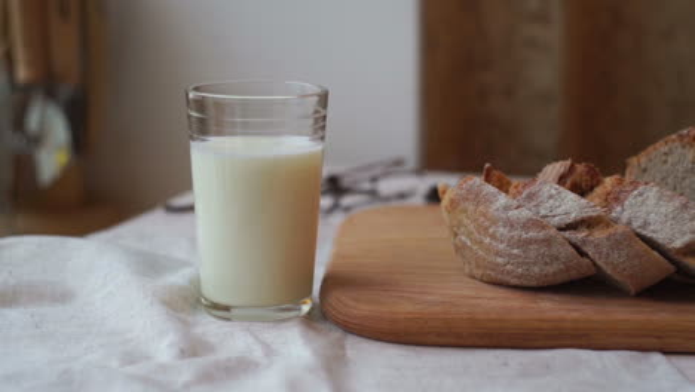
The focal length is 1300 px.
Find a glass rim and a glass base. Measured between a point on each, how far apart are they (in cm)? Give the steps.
Glass rim: pixel (233, 97), depth ≈ 67.9 cm
Glass base: pixel (257, 311), depth ≈ 69.9 cm
Difference across the image ≈ 11.4 cm
Depth difference = 69.9 - 67.9 = 2.0 cm
Distance = √(difference across the image² + depth difference²) = √(11.4² + 2.0²) = 11.6 cm
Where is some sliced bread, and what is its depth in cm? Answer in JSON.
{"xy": [594, 235], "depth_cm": 68.8}
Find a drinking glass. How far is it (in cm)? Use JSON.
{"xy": [257, 193], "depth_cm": 68.7}
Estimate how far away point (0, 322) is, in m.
0.68
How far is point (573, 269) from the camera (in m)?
0.70
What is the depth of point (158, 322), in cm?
67.4
